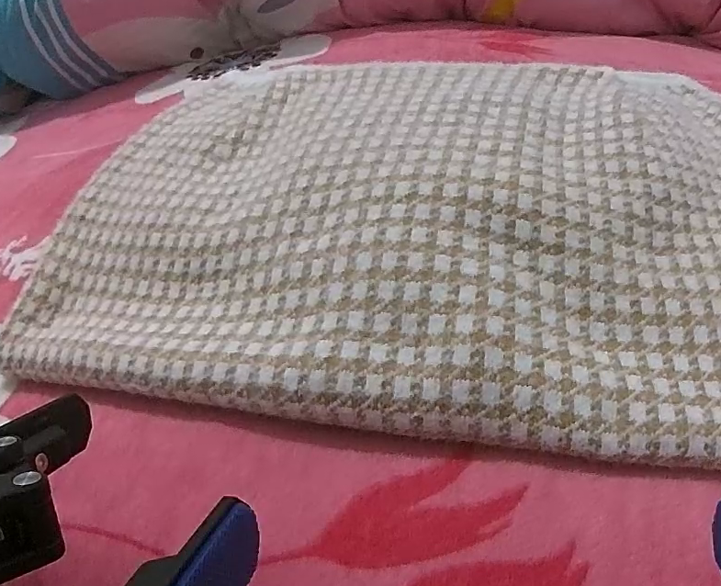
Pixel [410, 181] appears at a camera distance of 27 centimeters.
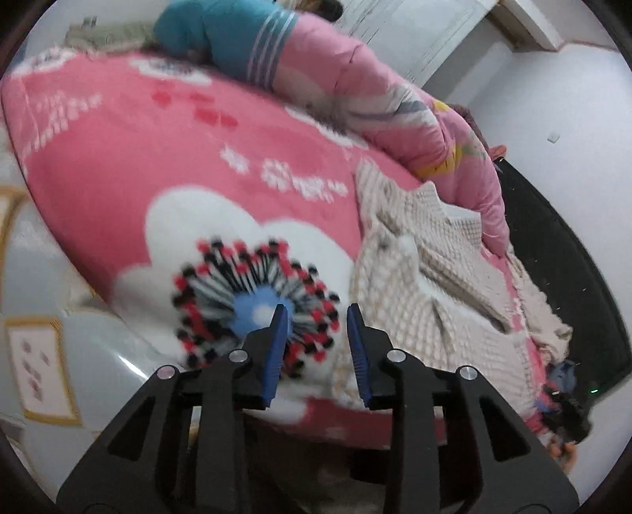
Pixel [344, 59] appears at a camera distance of 46 centimeters.
